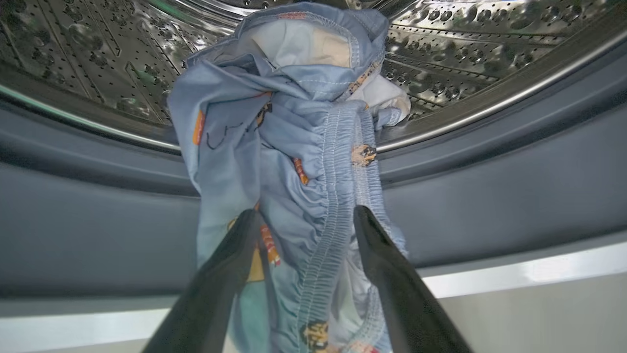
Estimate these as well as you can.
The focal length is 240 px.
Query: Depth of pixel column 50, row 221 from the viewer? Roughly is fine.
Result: ~9 cm
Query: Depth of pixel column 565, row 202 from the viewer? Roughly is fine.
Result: ~10 cm
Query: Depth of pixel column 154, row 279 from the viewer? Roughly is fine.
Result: ~10 cm
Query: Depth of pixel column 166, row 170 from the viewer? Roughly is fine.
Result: ~14 cm
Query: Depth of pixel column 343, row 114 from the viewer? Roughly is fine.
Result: ~14 cm
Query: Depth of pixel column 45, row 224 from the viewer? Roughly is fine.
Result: ~8 cm
